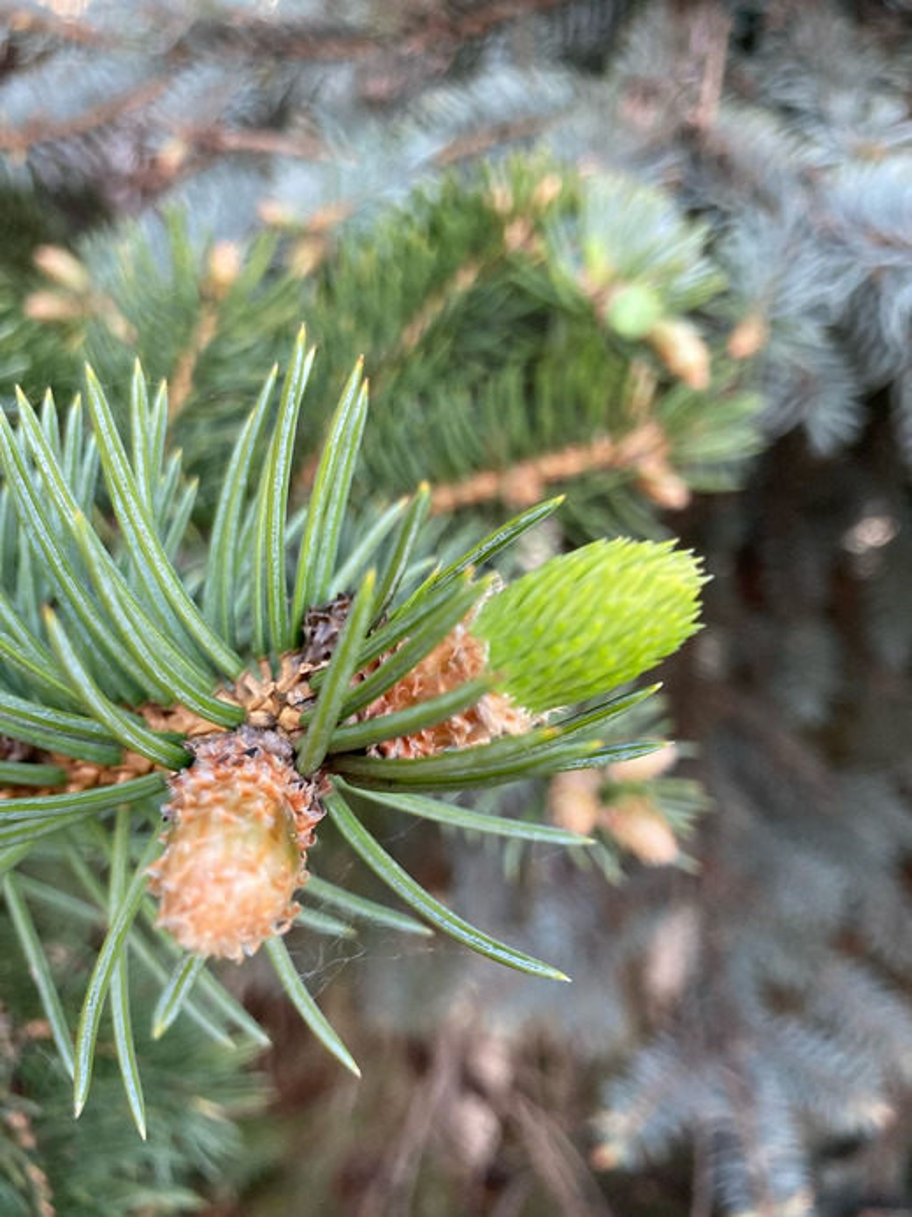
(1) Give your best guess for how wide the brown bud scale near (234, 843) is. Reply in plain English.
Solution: The brown bud scale near (234, 843) has a width of 9 millimeters.
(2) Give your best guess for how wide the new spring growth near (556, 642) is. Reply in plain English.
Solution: The new spring growth near (556, 642) has a width of 9 millimeters.
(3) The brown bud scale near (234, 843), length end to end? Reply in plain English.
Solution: In real life, the brown bud scale near (234, 843) is about 14 millimeters long.
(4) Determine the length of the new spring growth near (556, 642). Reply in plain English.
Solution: The object referred to as the new spring growth near (556, 642) is roughly 23 millimeters long.
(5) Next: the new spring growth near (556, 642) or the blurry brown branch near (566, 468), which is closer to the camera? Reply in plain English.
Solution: When the new spring growth near (556, 642) and the blurry brown branch near (566, 468) are compared by distance to the camera, the closer is the new spring growth.
